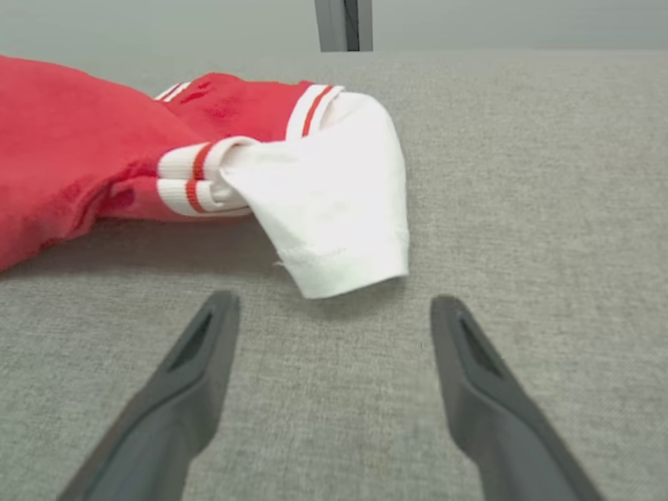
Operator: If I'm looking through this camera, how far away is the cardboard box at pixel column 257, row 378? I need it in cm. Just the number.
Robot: No cardboard box visible
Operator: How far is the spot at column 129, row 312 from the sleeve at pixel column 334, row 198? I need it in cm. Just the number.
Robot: 8.1
